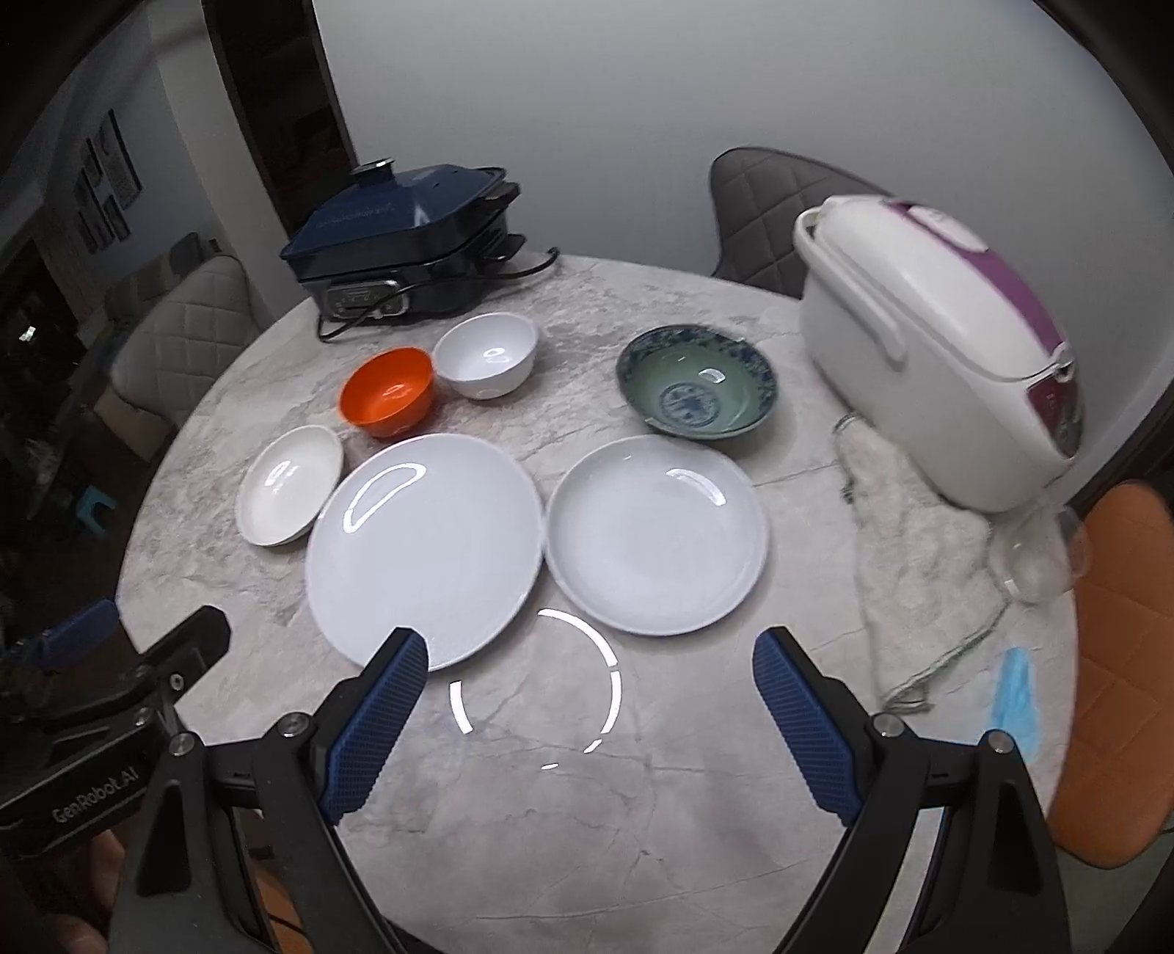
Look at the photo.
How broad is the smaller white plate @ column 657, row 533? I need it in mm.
About 178 mm.

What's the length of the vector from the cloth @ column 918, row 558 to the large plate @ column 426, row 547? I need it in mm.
About 426 mm.

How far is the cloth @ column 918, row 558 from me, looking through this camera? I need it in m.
About 0.304 m.

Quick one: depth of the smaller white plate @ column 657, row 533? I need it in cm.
About 36.5 cm.

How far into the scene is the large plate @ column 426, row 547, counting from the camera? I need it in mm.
About 374 mm.

